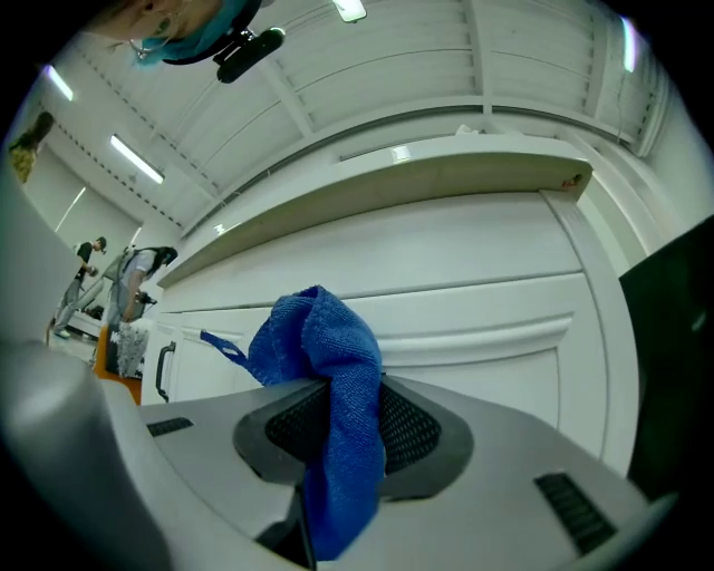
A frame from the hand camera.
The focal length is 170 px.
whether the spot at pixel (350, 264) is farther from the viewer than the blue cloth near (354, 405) yep
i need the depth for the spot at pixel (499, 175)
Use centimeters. 11 centimeters
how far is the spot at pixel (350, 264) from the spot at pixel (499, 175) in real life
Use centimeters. 16 centimeters
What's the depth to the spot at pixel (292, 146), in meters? 1.52 meters
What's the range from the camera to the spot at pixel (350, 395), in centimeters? 8 centimeters
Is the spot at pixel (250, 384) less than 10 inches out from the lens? yep
